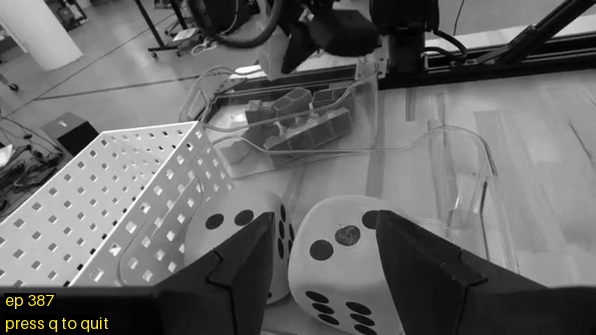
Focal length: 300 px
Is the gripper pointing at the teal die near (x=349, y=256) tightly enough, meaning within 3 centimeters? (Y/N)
N
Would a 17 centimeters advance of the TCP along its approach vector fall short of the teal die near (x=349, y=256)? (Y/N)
N
